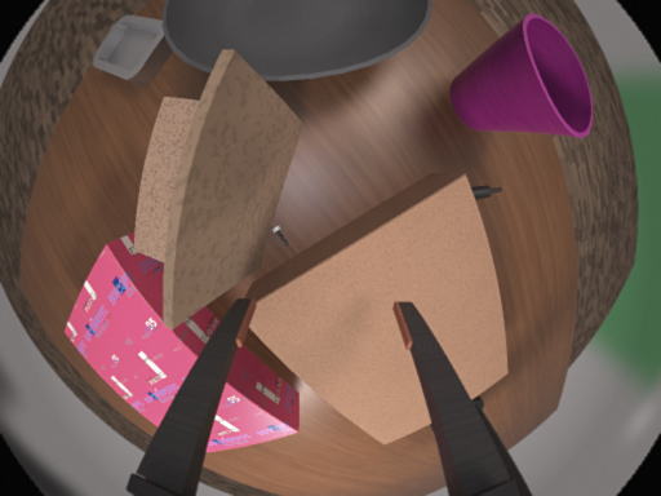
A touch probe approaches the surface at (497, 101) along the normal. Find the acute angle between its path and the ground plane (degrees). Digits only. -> 7
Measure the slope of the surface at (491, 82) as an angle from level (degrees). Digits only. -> 83
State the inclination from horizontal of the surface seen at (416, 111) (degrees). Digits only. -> 0
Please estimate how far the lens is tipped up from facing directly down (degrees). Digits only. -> 17
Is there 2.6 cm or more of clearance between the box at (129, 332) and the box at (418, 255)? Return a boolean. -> True
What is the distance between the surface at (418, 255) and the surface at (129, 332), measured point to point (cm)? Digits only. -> 21.9
